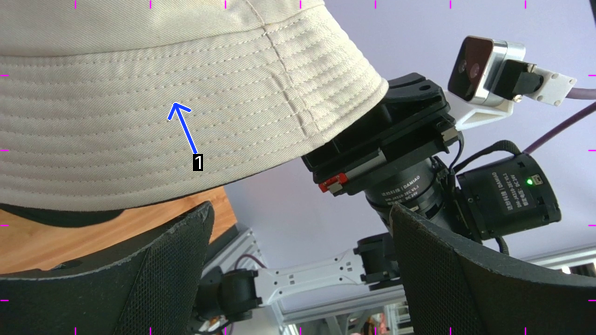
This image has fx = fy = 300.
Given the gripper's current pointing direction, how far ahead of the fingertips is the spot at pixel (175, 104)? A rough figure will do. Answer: 28 mm
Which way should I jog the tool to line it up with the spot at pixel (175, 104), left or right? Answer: left
